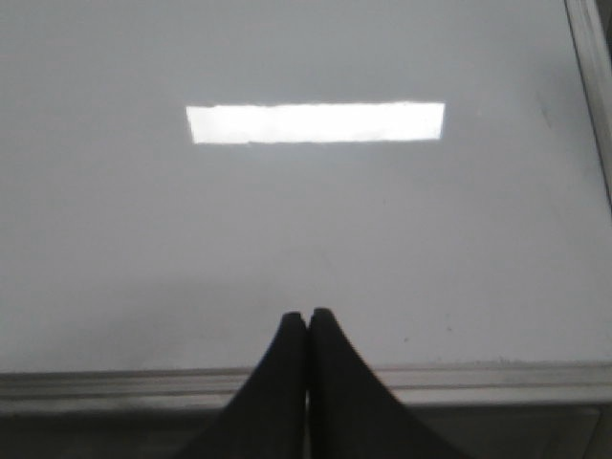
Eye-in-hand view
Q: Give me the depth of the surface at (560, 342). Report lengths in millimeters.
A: Looking through the camera, the surface at (560, 342) is about 221 millimetres away.
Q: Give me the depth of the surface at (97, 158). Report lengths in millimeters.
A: Looking through the camera, the surface at (97, 158) is about 240 millimetres away.
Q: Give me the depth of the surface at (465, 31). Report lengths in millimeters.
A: Looking through the camera, the surface at (465, 31) is about 274 millimetres away.
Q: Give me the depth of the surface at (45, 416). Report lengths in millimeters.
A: Looking through the camera, the surface at (45, 416) is about 201 millimetres away.
